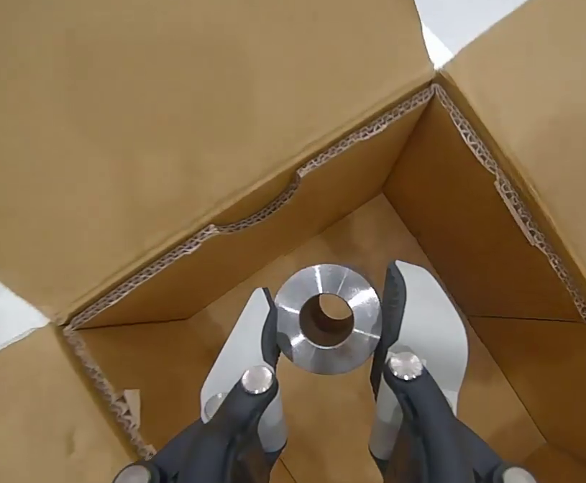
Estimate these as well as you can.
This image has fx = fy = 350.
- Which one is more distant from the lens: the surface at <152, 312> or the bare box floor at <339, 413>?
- the bare box floor at <339, 413>
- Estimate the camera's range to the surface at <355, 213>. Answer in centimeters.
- 32.9 centimeters
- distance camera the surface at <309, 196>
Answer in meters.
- 0.222 meters
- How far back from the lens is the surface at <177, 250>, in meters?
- 0.187 meters
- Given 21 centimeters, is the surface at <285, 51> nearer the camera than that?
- yes
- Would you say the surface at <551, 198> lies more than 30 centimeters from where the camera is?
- no
